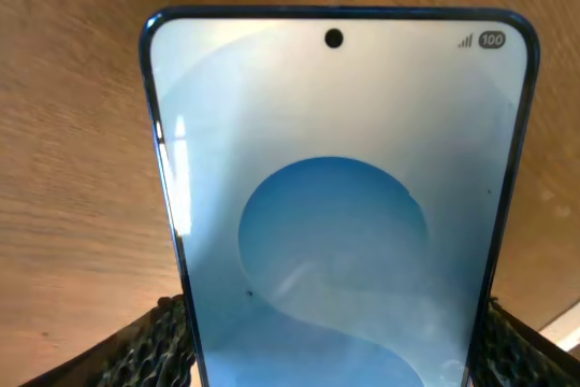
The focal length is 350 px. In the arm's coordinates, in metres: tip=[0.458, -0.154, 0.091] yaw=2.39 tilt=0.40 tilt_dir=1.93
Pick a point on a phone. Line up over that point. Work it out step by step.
Phone: pixel (338, 113)
Where the gripper would land: (337, 317)
Offset right in the picture ≈ 0.004 m
Offset up in the picture ≈ 0.054 m
Picture right, in the arm's axes = (cos(yaw), sin(yaw)) = (cos(2.39), sin(2.39)) = (-0.731, 0.683)
Picture up, in the arm's axes = (-sin(yaw), cos(yaw)) = (-0.683, -0.731)
Move = offset right × picture right + offset up × picture up = 0.004 × (-0.731, 0.683) + 0.054 × (-0.683, -0.731) = (-0.040, -0.037) m
New position = tip + move = (0.458, -0.154) + (-0.040, -0.037) = (0.418, -0.191) m
Distance to move = √((-0.040)² + (-0.037)²) = 0.054 m
Lined up before moving (within 0.02 m)? 0.054 ≥ 0.02, so no
